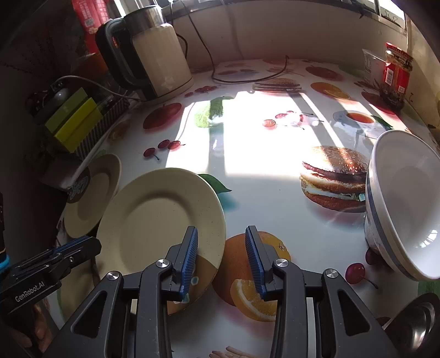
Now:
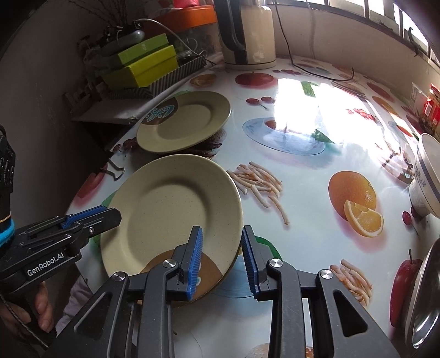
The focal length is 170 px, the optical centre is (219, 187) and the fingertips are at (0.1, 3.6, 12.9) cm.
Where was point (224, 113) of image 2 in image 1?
[114, 182]
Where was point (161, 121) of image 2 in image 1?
[80, 197]
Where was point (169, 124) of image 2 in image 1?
[85, 200]
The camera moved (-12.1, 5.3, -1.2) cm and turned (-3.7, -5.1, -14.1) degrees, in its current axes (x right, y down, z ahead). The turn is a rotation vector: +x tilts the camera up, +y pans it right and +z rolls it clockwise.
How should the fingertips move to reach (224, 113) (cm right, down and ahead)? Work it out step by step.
In image 1: (114, 182)
Lens distortion: too large to triangulate
Depth by eye ≈ 21.7 cm
Right of the camera ≈ 0.6 cm
Down from the camera ≈ -10.1 cm
Offset = (right, down, depth) − fingertips = (0.6, -10.1, 21.7) − (0.1, 3.6, 12.9) = (0.5, -13.7, 8.8) cm
Would the fingertips close on that exact spot? no
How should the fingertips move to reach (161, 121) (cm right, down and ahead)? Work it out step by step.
In image 1: (80, 197)
Lens distortion: too large to triangulate
Depth by eye ≈ 25.0 cm
Right of the camera ≈ -9.5 cm
Down from the camera ≈ -10.7 cm
Offset = (right, down, depth) − fingertips = (-9.5, -10.7, 25.0) − (0.1, 3.6, 12.9) = (-9.6, -14.3, 12.1) cm
Would the fingertips close on that exact spot? no
